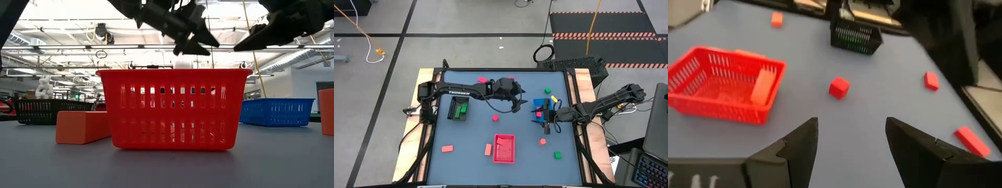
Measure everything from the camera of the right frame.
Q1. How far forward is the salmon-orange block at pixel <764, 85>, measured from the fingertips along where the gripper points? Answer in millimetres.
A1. That'd be 170 mm.

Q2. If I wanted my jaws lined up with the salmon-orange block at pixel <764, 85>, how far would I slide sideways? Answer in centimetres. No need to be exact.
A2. 13 cm left, more or less.

